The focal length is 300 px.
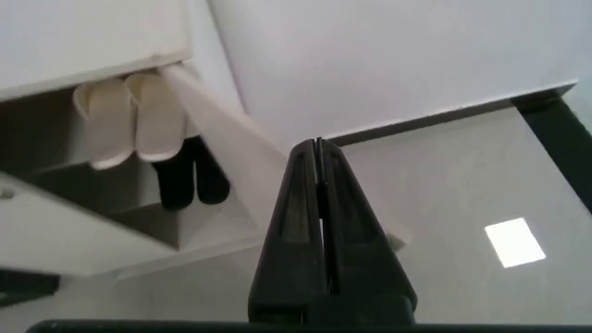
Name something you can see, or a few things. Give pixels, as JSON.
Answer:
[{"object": "door", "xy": [240, 147]}]

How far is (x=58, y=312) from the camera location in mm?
934

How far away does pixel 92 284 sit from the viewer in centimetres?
97.5

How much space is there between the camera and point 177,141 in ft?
1.566

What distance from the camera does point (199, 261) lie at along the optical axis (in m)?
0.958

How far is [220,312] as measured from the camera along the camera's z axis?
2.945ft
